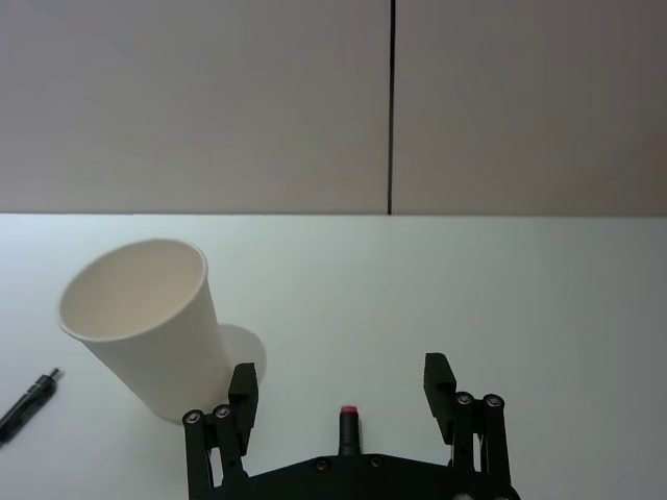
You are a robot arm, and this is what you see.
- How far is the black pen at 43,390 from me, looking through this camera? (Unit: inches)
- 12.8 in
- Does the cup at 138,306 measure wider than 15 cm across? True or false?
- false
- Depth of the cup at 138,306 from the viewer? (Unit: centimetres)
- 29.6 cm
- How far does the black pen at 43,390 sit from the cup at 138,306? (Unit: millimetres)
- 118 mm
